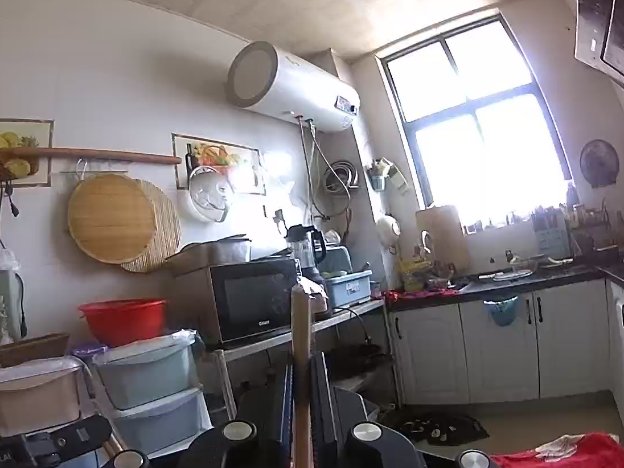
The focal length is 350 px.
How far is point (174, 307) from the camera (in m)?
1.27
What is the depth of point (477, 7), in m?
1.79
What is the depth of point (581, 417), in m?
1.20
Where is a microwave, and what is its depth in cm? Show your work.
Pixel: (229, 304)
Edge pixels: (230, 263), (241, 338)
Size in the image = sqrt((241 - 230)^2 + (338 - 263)^2) = 76 px
Real size: about 25.9 cm
Distance from the camera = focal length * real size / size in the image = 350 * 25.9 / 76 = 119.3 cm
